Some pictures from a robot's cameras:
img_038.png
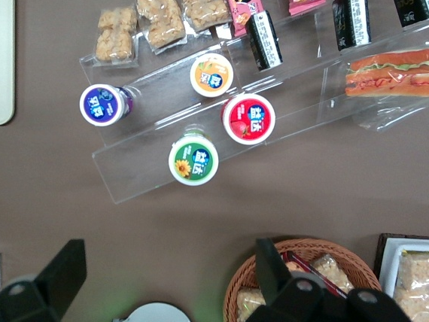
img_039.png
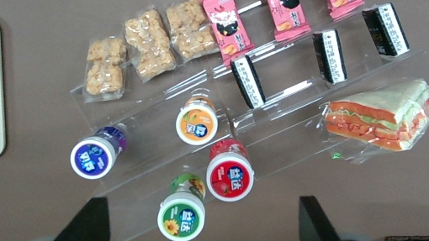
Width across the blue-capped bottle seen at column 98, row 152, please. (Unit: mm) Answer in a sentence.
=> Measured across, the blue-capped bottle seen at column 98, row 152 comes to 53 mm.
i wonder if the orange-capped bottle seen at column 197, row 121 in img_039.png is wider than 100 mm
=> No.
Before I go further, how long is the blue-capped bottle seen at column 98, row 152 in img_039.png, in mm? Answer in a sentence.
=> The longest visible dimension of the blue-capped bottle seen at column 98, row 152 in img_039.png is 89 mm.
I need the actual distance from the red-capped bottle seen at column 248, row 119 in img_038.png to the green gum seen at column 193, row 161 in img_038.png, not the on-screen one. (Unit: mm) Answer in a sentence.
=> The distance from the red-capped bottle seen at column 248, row 119 in img_038.png to the green gum seen at column 193, row 161 in img_038.png is 74 mm.
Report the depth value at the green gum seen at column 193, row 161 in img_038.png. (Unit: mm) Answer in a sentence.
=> The green gum seen at column 193, row 161 in img_038.png has a depth from the camera of 317 mm.
